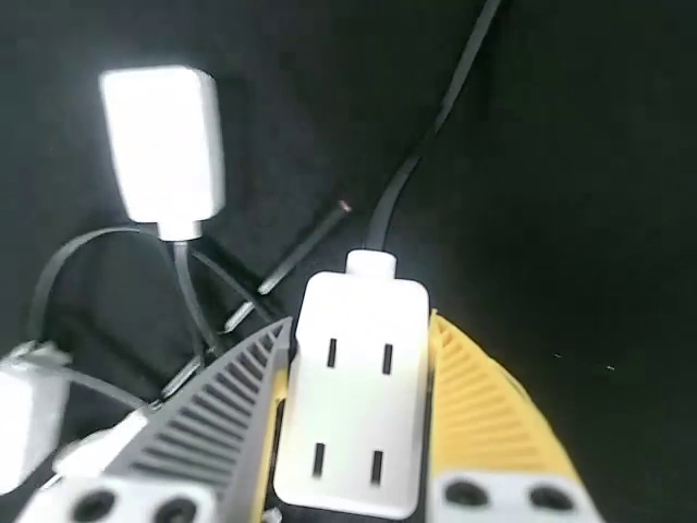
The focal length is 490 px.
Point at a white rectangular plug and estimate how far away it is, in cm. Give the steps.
Pixel: (164, 143)
Endpoints: (155, 66), (175, 239)
Size in the image = √((175 − 155)² + (239 − 66)²) = 174 px
True size ≈ 5.5 cm
Distance = focal length × true size ÷ size in the image = 490 × 5.5 ÷ 174 = 15.5 cm
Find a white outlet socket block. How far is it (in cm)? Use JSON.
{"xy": [351, 414], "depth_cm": 11.4}
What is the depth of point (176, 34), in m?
0.163
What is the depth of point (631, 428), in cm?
19.6
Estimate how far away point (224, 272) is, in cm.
18.3
